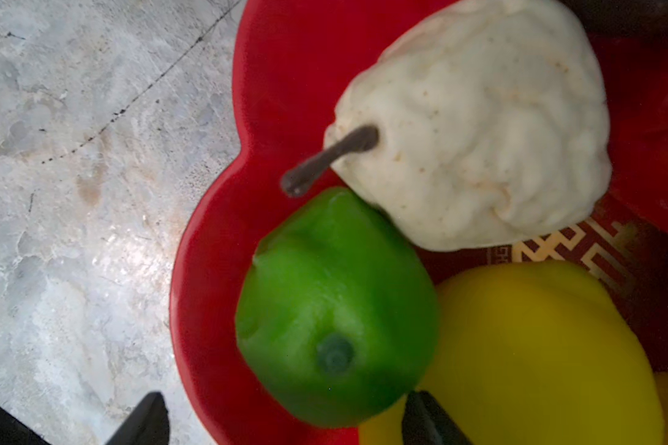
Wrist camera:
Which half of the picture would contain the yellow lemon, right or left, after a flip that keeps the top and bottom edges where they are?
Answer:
left
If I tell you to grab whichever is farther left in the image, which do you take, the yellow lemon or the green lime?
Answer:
the green lime
